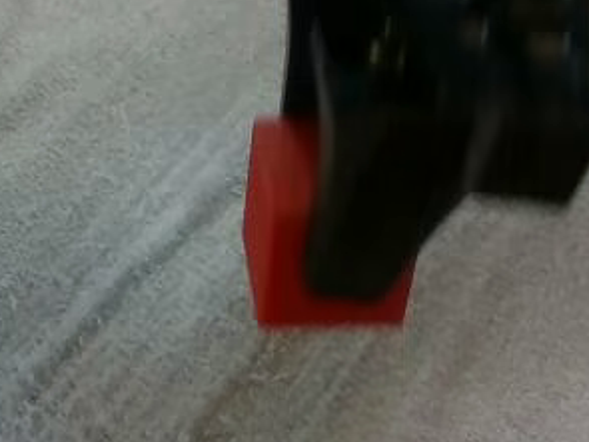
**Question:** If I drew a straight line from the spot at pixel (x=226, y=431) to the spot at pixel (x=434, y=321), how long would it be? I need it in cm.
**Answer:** They're about 11.5 cm apart.

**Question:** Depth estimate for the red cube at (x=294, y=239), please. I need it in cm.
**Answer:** That's 33.6 cm.

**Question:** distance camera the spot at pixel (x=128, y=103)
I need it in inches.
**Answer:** Estimated at 26.0 in.

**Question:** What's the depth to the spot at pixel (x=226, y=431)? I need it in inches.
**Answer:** Depth: 20.3 in.

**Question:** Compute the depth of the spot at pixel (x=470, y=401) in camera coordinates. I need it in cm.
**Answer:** It's roughly 53.5 cm from the lens.

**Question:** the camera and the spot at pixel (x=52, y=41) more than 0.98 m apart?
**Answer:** no

